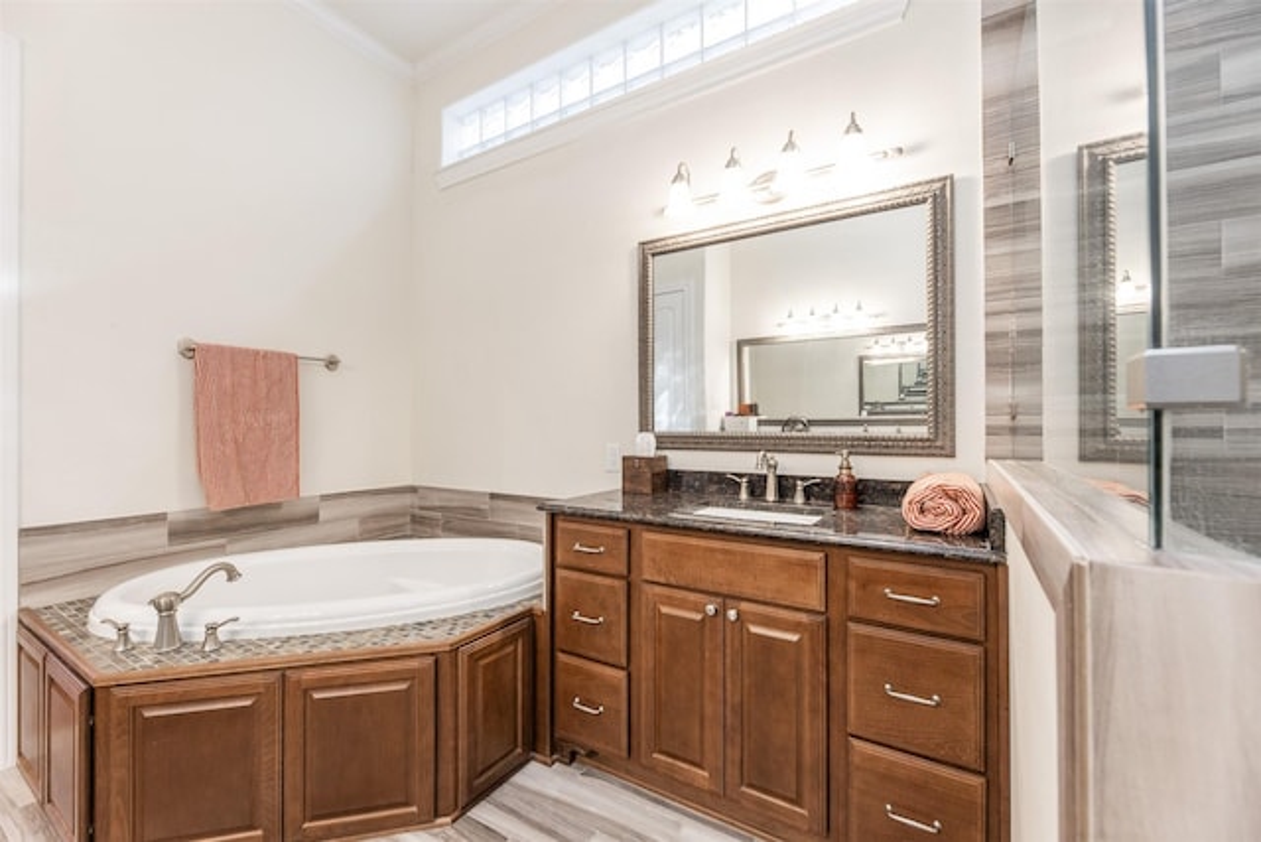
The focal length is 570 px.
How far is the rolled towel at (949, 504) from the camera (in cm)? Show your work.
Edges: (901, 504), (986, 504)
Real size ≈ 23.3 cm
Size in the image = 986 - 901 = 85 px
Depth = focal length · real size / size in the image = 570 · 23.3 / 85 = 156.2 cm
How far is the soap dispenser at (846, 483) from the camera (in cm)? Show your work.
Edges: (846, 449), (846, 510)
Real size ≈ 21.2 cm
Size in the image = 510 - 449 = 61 px
Depth = focal length · real size / size in the image = 570 · 21.2 / 61 = 198.1 cm
